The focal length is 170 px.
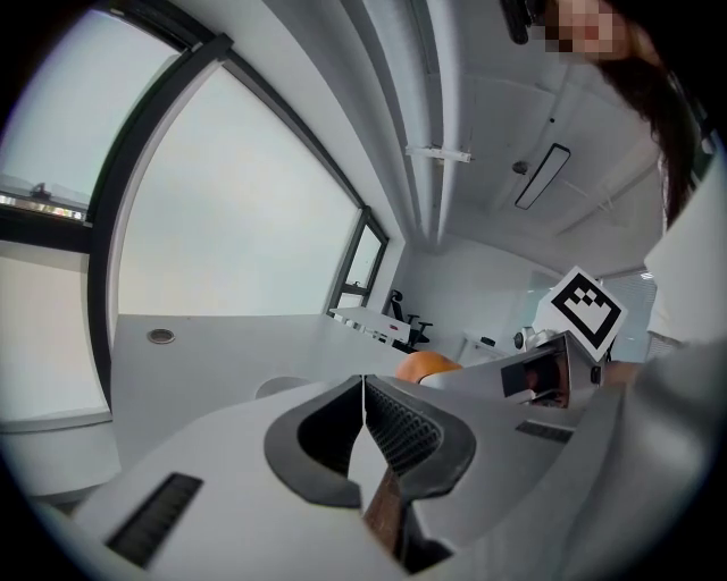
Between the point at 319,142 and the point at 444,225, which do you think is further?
the point at 444,225

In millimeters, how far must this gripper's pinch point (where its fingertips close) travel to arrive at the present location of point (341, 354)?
471

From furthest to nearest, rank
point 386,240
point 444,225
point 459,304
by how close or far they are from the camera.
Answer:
point 459,304
point 386,240
point 444,225

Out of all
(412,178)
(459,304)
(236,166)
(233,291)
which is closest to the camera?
(236,166)

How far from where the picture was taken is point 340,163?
1.047m

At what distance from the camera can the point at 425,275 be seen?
312.3cm

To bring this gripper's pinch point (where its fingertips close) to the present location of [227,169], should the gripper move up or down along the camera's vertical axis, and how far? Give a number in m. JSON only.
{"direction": "up", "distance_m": 0.594}

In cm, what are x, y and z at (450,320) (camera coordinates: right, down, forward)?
(157.6, 54.5, 290.8)

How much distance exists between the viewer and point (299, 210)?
102.6 centimetres

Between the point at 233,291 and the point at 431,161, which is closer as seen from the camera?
the point at 233,291

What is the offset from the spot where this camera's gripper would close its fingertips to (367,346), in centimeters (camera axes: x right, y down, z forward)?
(0.7, 18.2, 58.9)

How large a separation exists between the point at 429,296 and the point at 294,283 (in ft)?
8.348

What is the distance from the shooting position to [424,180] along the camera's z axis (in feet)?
3.927

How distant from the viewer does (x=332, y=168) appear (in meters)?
1.050

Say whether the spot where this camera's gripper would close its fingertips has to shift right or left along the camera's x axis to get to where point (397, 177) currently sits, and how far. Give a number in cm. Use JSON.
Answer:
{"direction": "right", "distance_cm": 28.4}

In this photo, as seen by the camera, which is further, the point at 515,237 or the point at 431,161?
the point at 515,237

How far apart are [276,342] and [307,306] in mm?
1006

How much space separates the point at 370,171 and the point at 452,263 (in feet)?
8.245

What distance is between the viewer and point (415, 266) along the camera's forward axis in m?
3.199

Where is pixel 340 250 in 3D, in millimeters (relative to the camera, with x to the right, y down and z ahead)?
(-226, -390, 1606)

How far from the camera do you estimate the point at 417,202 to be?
1.733 m

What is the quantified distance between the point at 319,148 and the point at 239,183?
556mm

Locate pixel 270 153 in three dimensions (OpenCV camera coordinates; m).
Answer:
(-0.486, -0.720, 0.690)

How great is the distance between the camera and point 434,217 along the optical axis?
186.4 cm

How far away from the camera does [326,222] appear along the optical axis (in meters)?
1.307

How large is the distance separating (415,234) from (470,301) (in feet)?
5.187

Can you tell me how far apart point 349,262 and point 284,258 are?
2.337 feet
